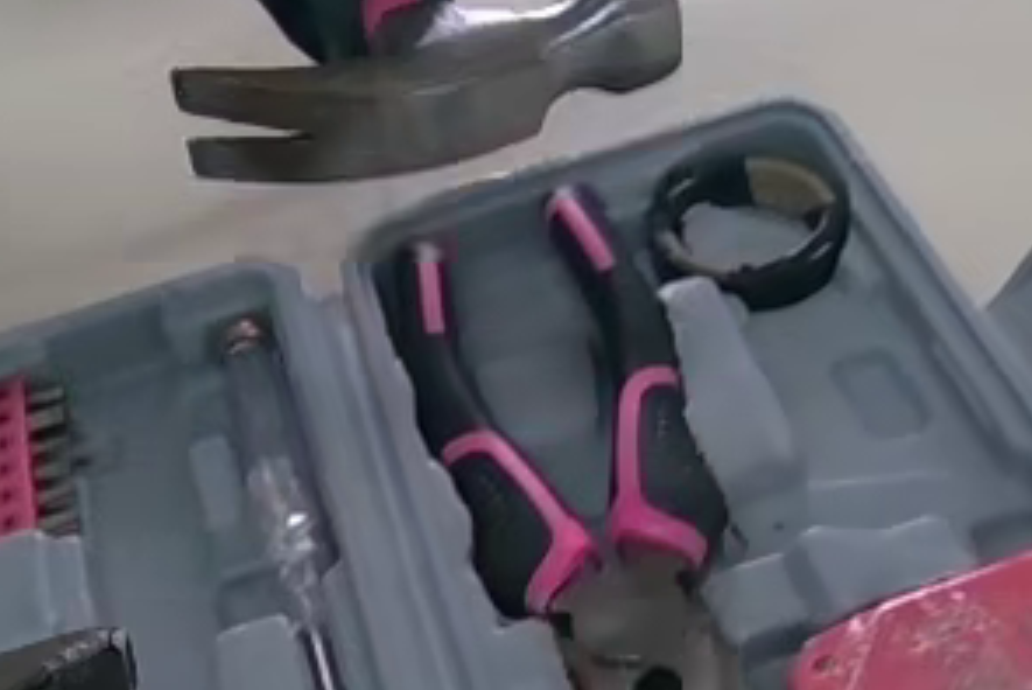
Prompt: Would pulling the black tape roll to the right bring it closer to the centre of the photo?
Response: no

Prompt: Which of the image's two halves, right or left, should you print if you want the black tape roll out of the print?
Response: left

